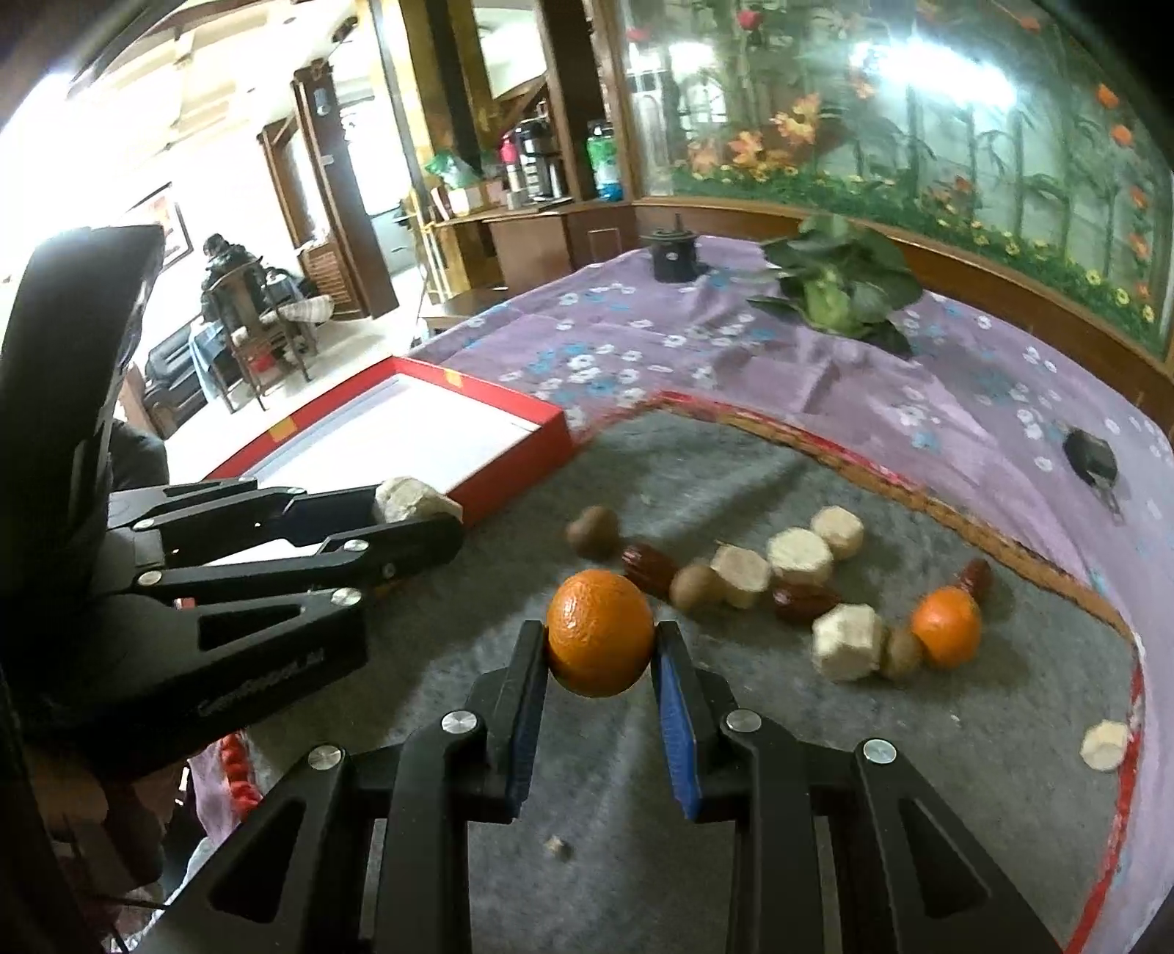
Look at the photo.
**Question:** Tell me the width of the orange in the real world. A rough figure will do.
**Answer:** Probably around 3 centimeters.

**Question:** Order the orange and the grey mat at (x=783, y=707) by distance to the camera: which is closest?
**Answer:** That would be the orange.

